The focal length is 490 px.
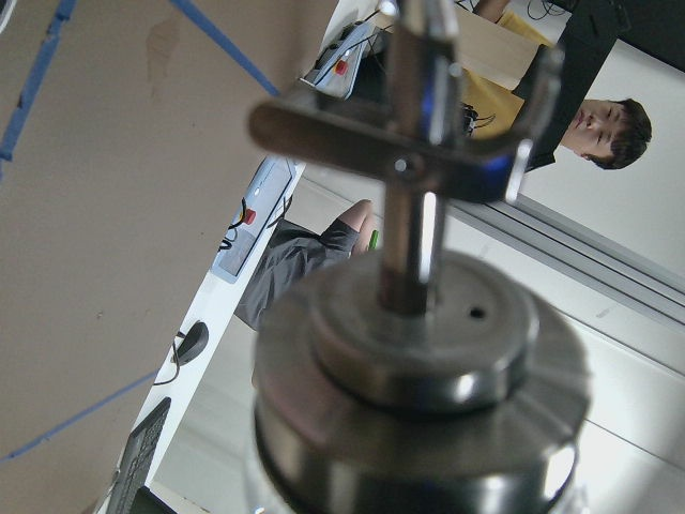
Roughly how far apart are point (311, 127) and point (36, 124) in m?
0.228

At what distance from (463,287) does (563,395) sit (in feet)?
0.119

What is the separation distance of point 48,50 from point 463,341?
26.3cm

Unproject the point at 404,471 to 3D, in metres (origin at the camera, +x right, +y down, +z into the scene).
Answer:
(0.012, 0.043, 0.099)

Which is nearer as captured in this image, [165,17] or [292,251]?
[165,17]

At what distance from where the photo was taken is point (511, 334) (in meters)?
0.118

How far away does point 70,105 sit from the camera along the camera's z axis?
29.1cm

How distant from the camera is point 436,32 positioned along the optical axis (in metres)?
0.101

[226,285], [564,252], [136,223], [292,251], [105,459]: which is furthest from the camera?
[292,251]

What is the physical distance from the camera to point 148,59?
1.102ft

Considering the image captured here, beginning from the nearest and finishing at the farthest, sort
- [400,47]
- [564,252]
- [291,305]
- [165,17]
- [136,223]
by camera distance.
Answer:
[400,47], [291,305], [165,17], [136,223], [564,252]

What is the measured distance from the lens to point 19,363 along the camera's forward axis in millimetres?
373

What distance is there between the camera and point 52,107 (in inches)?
11.01

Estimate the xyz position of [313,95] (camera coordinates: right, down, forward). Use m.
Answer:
(-0.008, -0.041, 0.128)

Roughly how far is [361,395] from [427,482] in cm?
2.3

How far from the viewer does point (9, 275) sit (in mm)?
315

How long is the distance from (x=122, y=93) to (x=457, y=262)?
28.1 centimetres

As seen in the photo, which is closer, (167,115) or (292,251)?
(167,115)

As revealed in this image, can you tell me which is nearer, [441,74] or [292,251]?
[441,74]

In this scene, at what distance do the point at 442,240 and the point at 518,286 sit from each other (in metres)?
0.031

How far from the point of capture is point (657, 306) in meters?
0.666

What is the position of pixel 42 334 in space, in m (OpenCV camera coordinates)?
(-0.233, 0.061, 0.382)

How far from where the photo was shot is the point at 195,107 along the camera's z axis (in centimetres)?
42.7
